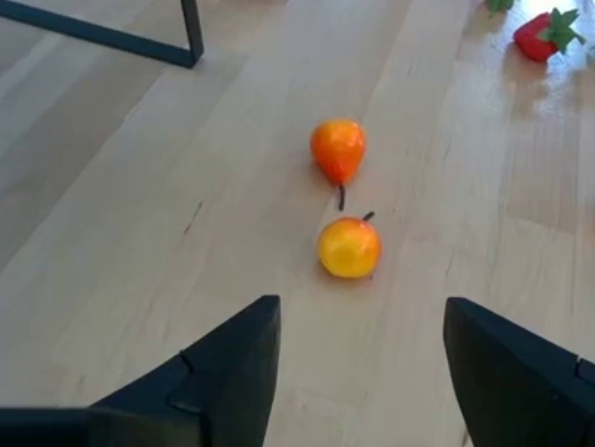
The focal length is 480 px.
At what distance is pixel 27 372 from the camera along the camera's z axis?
8.44 inches

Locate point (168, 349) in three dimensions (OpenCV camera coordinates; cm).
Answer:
(-6.0, 5.9, 22.2)

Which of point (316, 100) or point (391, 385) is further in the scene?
point (316, 100)

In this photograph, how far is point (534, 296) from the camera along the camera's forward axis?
0.244 metres

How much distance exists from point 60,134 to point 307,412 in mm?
219

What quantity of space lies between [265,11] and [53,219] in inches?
8.93

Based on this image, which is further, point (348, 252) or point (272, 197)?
point (272, 197)

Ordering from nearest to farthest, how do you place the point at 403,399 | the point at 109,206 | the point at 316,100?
the point at 403,399 < the point at 109,206 < the point at 316,100

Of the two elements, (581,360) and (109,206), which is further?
(109,206)

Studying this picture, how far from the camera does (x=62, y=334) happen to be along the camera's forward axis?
0.225 metres

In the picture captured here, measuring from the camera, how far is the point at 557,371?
68 millimetres

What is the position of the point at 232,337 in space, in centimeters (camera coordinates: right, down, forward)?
(-1.1, 1.9, 8.1)

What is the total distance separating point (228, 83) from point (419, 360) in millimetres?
218

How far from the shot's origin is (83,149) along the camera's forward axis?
0.289 metres

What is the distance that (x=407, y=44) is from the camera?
1.181 feet

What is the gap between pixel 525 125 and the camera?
0.316 meters

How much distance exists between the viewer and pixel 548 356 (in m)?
0.073

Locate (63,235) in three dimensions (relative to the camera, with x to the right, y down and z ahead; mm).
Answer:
(-123, 7, 255)

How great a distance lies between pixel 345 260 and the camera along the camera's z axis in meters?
0.231

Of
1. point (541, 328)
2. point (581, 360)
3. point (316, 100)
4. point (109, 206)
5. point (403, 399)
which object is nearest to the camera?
point (581, 360)

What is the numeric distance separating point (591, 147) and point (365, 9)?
20.1 cm

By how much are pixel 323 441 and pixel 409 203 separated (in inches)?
5.49

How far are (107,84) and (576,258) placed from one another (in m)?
0.310
